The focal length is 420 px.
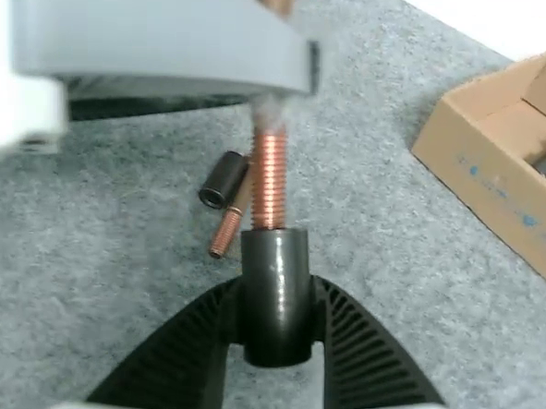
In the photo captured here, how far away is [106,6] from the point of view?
59mm

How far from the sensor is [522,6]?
14.66 inches

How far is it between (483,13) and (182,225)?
0.360 m

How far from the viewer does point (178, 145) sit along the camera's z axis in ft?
0.881

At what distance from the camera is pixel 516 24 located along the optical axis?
382 mm

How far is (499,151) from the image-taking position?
9.37 inches

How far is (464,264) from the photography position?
0.244 metres

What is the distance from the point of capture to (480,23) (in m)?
0.403

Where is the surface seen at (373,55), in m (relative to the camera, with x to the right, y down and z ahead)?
(0.089, -0.132, 0.367)

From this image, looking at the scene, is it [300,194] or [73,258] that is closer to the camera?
[73,258]

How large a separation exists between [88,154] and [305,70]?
19.7cm

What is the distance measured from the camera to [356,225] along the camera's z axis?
9.82 inches

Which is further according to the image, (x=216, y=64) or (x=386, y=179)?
(x=386, y=179)

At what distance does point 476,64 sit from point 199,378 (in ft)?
1.311

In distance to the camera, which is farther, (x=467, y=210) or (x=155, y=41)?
(x=467, y=210)

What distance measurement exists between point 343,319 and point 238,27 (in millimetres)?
72

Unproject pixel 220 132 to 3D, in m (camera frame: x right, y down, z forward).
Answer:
(-0.035, -0.048, 0.281)

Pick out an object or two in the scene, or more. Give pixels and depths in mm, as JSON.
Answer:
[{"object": "black sleeve", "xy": [277, 263], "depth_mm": 110}]
